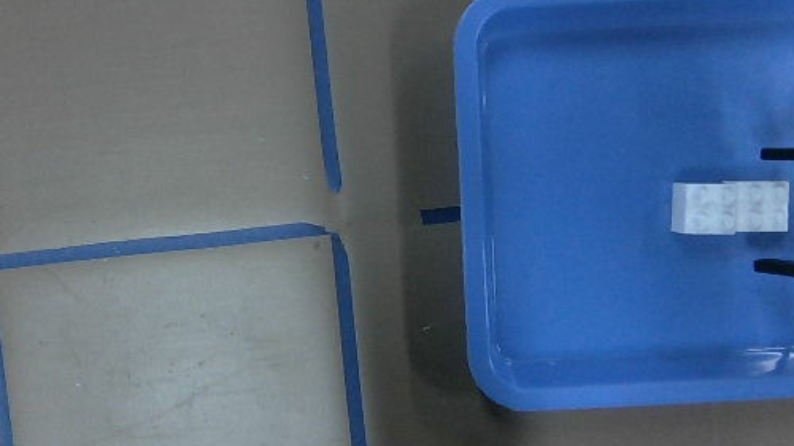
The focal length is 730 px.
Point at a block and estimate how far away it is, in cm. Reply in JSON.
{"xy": [702, 207], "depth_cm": 46.6}
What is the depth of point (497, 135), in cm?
48.8
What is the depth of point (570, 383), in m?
0.471
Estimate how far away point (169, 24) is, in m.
0.491
